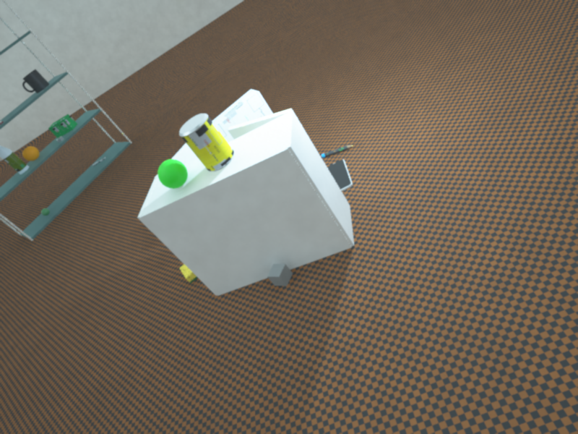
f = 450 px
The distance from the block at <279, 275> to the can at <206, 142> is 35.7 centimeters.
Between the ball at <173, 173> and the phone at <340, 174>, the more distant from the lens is the phone.
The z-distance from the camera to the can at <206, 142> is 95.4 centimeters.
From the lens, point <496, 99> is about 119.0 centimeters away.
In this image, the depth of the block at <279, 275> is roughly 108.2 centimeters.
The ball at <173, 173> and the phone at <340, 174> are 50.8 centimeters apart.
